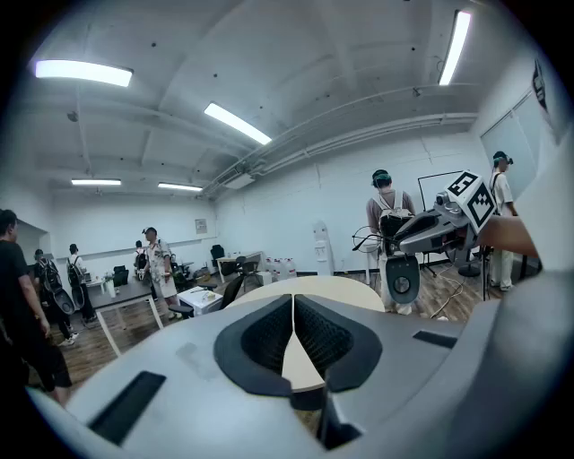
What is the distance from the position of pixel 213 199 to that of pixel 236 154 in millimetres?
2784

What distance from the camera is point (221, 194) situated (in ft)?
15.536

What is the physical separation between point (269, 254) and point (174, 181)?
345.3 centimetres

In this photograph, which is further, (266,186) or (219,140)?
(266,186)

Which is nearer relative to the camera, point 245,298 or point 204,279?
point 245,298

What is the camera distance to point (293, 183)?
3.280m

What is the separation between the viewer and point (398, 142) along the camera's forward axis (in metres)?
2.057

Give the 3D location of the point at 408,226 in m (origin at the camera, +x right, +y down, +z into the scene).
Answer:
(0.235, -0.006, 0.215)

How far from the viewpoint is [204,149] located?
2592 millimetres

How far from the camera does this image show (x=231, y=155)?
2.866 m

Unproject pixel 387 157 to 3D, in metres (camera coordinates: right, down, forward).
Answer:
(2.006, -1.476, 2.225)

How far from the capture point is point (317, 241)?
2862 mm

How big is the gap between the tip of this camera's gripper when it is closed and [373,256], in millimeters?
2970

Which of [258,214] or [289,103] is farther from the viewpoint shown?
[258,214]

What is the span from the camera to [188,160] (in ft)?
9.079

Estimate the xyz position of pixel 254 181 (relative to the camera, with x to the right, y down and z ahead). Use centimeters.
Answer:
(-105.0, -145.2, 391.6)

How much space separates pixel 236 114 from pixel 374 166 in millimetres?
2642

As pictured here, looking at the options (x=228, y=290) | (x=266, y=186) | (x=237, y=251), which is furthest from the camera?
(x=237, y=251)

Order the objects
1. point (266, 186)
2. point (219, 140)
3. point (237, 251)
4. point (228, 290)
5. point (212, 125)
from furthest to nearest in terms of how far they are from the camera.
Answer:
point (237, 251) → point (266, 186) → point (219, 140) → point (212, 125) → point (228, 290)

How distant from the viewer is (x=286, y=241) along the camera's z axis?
3451mm

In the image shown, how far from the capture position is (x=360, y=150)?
2473mm

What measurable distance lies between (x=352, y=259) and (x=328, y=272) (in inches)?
23.12

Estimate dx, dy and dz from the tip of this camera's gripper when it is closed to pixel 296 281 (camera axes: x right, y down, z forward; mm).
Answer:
(59, 413, 1058)

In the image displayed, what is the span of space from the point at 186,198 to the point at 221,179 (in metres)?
1.767

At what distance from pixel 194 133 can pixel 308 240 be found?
335.1 centimetres

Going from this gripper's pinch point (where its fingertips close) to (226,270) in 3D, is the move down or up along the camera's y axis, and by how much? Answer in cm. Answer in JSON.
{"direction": "down", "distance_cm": 28.5}

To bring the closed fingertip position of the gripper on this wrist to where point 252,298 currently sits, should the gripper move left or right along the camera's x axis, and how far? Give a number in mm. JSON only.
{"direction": "left", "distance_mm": 281}
